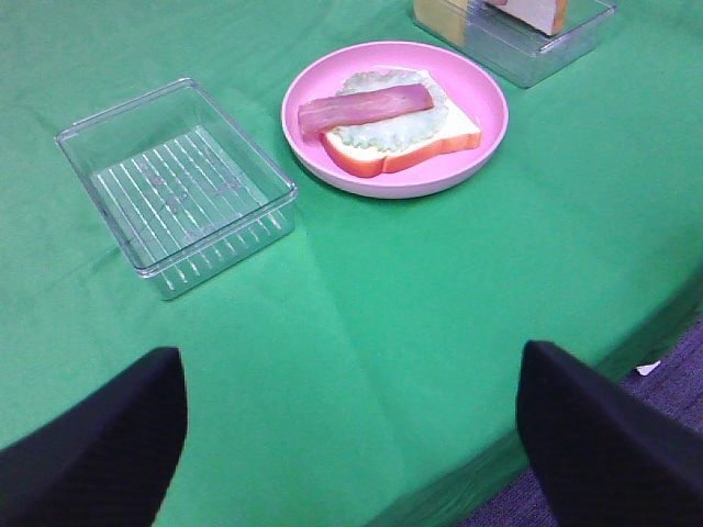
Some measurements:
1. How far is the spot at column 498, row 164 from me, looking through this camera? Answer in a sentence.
From the lens, the spot at column 498, row 164 is about 0.504 metres away.
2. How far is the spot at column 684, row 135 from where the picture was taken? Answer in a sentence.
The camera sees the spot at column 684, row 135 at a depth of 0.521 metres.
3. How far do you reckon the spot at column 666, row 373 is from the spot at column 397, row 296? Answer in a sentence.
The spot at column 666, row 373 and the spot at column 397, row 296 are 0.894 metres apart.
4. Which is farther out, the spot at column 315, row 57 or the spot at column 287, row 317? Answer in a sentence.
When the spot at column 315, row 57 and the spot at column 287, row 317 are compared by camera distance, the farther is the spot at column 315, row 57.
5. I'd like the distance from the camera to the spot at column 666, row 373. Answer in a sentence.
The spot at column 666, row 373 is at a depth of 1.064 metres.
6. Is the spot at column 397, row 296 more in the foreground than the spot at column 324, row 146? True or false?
true
